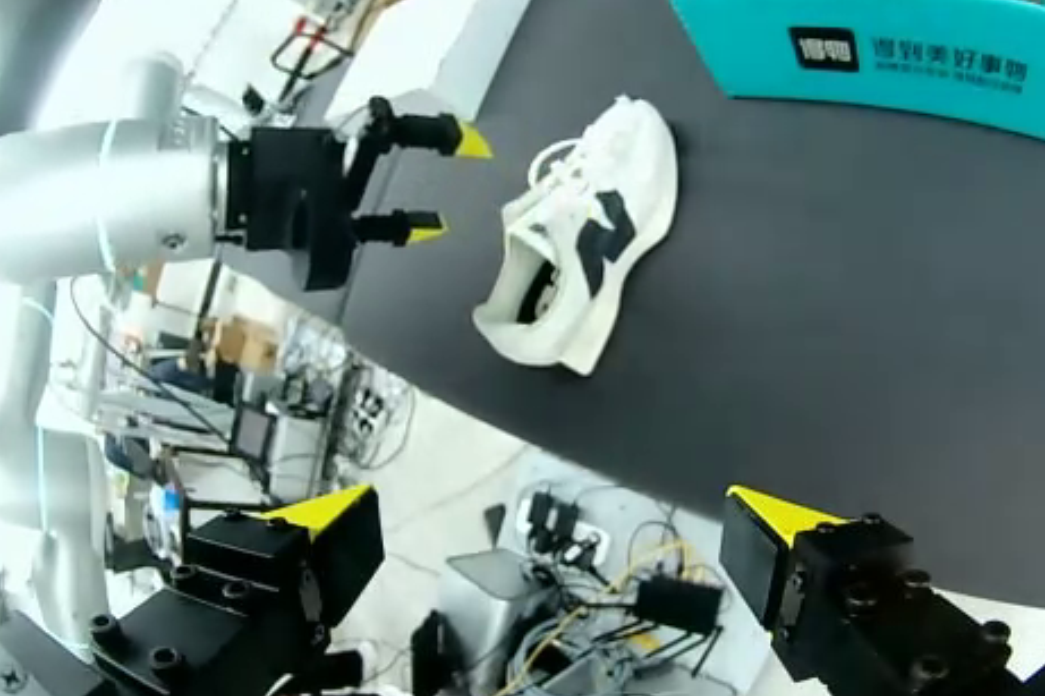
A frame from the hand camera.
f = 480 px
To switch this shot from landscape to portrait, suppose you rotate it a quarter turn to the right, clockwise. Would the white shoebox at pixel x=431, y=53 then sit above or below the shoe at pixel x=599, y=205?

Above

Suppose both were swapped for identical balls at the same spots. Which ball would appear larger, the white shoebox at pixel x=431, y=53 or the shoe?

The shoe

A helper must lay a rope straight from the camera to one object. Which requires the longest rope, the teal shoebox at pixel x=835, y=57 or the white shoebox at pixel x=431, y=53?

The white shoebox

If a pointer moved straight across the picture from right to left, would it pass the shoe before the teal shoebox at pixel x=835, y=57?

No

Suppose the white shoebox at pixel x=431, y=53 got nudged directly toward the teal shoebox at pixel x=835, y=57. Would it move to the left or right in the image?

Right

